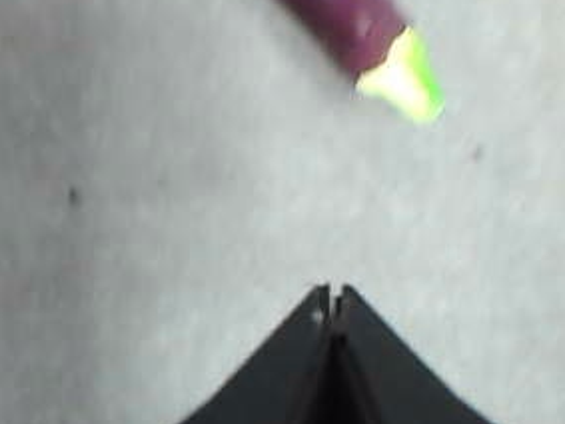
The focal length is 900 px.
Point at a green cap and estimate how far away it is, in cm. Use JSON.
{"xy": [404, 81], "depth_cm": 30.6}
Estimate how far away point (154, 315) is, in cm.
28.3
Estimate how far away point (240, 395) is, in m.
0.097
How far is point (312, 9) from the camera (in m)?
0.310
